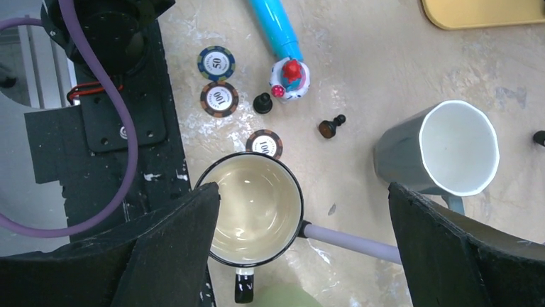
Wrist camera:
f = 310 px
If something were placed exactly halfway between the grey mug at (442,148) and the blue cylinder at (269,13), would it appear to the left of the grey mug at (442,148)?
yes
Which side of the grey mug at (442,148), right or left from the camera's view, is farther from the green mug at (297,305) for a hand to reach in?
right
If you rotated this photo by 180 degrees, would the upright cream enamel mug at (251,207) be the higher of the two, compared with the green mug at (297,305)?
no
